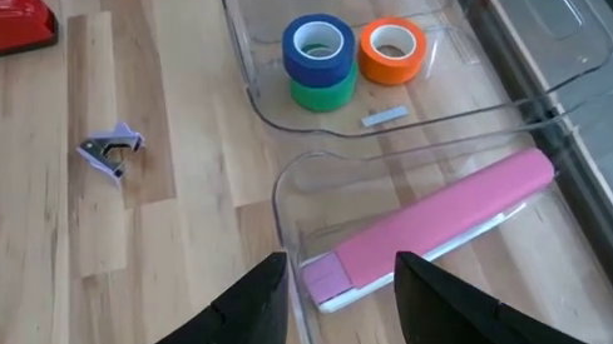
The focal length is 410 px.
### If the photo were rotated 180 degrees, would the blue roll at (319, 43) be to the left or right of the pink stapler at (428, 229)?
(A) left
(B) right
(B)

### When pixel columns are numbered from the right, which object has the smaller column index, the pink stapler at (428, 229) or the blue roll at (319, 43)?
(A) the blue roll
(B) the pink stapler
(B)

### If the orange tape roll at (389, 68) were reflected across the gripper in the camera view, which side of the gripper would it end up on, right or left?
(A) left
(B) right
(A)

